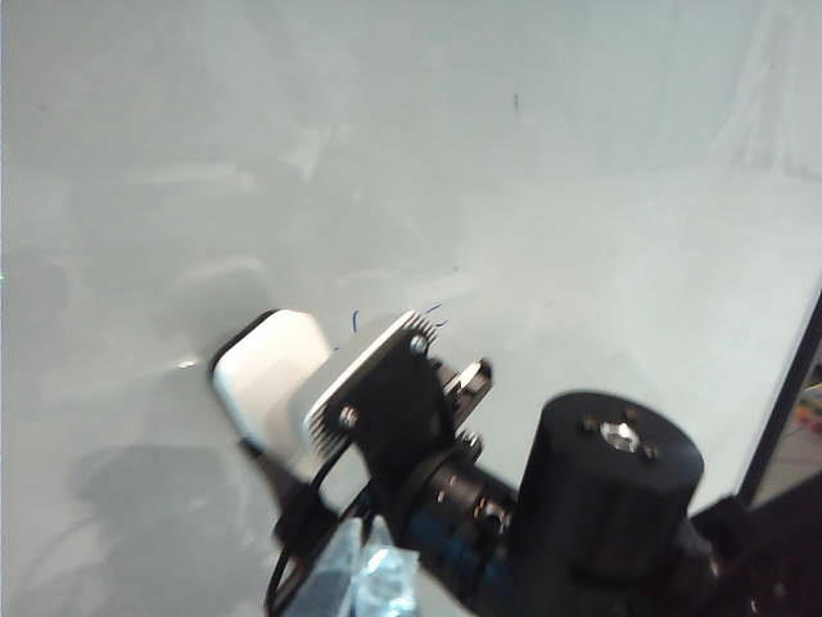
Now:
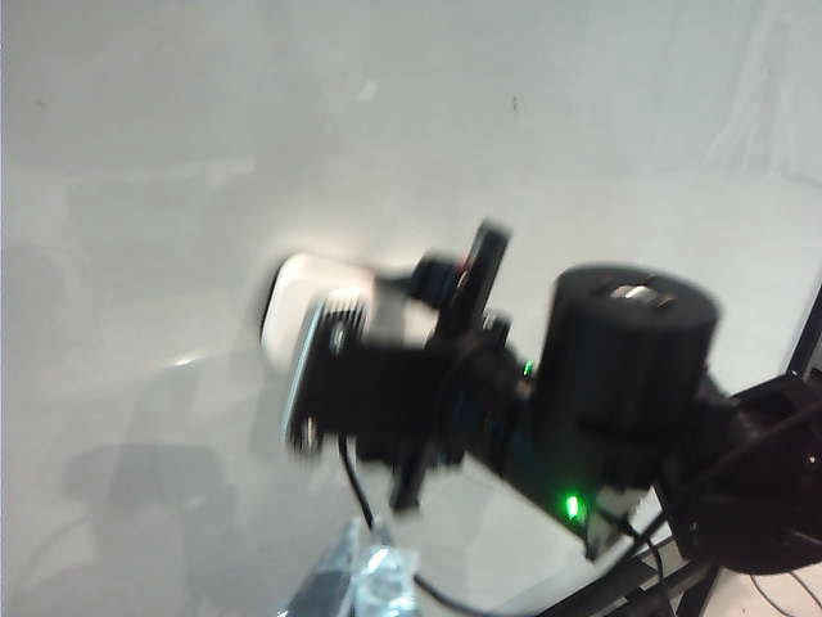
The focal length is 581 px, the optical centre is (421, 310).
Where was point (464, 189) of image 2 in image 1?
[464, 189]
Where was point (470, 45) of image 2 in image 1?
[469, 45]
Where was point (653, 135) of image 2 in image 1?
[654, 133]
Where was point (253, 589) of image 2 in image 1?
[258, 589]
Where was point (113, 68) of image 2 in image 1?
[113, 72]
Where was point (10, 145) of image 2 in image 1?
[11, 149]
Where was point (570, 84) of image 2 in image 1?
[570, 82]
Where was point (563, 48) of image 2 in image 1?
[562, 46]
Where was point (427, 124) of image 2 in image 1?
[426, 123]
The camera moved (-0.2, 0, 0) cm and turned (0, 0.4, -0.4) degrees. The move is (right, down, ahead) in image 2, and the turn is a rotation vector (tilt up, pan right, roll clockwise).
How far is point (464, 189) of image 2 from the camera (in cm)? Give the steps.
Match in image 1: (464, 189)
Lens distortion: small
With the camera's turn undone = (464, 189) rotated by (0, -0.4, 0.4) degrees = (461, 189)
Shift in x = 461 - 464 = -3 px, too small to triangulate
Depth by eye: about 39.1 cm
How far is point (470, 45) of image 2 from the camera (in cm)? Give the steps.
Match in image 1: (469, 45)
Lens distortion: small
With the camera's turn undone = (469, 45) rotated by (0, -0.4, 0.4) degrees = (467, 45)
Shift in x = 467 - 470 = -3 px, too small to triangulate
Depth by eye: about 35.1 cm
